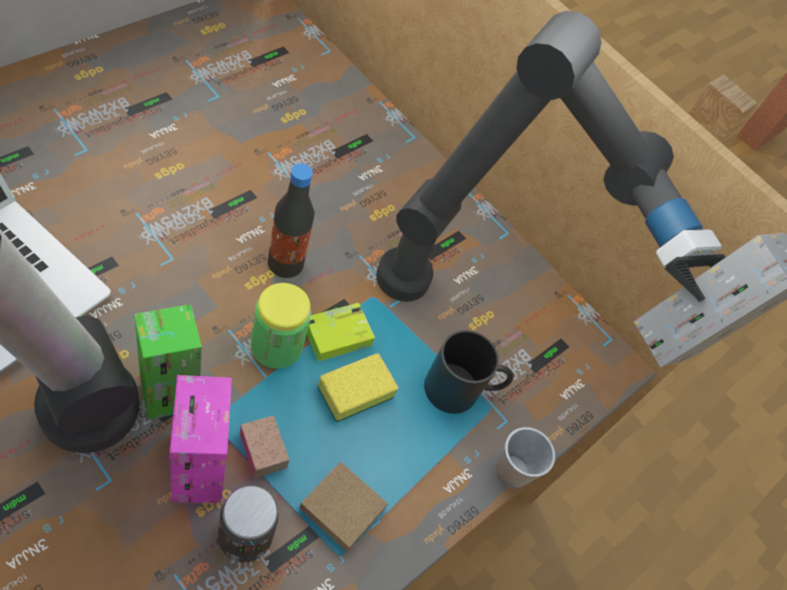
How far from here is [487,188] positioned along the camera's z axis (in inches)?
62.91

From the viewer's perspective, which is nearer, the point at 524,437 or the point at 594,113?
the point at 594,113

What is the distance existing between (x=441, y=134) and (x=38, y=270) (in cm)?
77.8

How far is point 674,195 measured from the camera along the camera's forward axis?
109.2 cm

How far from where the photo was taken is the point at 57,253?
50.51 inches

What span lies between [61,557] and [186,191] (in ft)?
2.030

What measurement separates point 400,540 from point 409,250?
432 mm

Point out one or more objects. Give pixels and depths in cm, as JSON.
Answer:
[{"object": "bottle", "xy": [292, 225], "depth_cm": 124.3}, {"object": "box", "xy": [723, 303], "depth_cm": 101.9}]

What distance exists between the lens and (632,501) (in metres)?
2.104

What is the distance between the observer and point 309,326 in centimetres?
128.5

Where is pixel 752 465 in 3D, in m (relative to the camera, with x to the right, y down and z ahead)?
(0.959, 0.456, 2.233)

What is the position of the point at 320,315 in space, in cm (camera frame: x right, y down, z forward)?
(-11.3, 3.2, 129.9)

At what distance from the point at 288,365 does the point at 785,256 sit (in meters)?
0.695

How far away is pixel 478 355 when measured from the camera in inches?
50.42

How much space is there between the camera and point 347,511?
114.7cm

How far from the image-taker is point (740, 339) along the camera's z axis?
2458 mm

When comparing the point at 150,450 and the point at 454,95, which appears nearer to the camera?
the point at 150,450

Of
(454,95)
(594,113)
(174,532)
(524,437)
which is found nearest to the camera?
(594,113)
